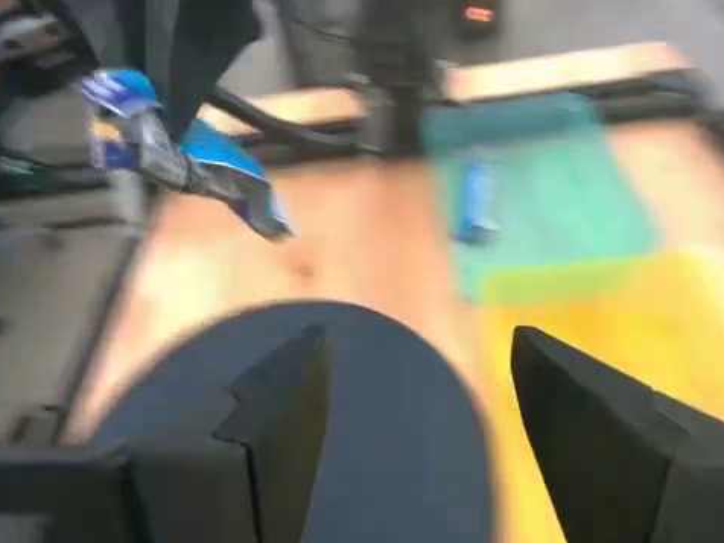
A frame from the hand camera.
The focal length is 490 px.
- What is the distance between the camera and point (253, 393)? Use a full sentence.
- The z-distance from the camera to point (253, 393) is 0.073 m.
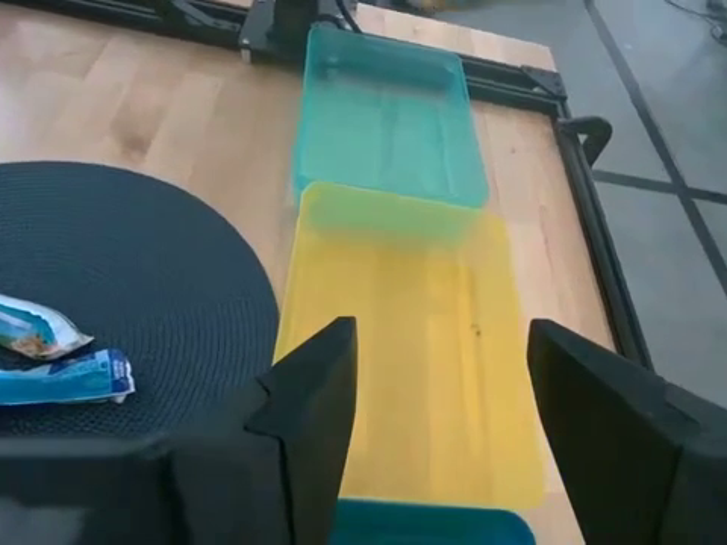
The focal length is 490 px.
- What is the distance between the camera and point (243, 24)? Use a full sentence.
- The z-distance from the camera to point (243, 24) is 0.630 m.
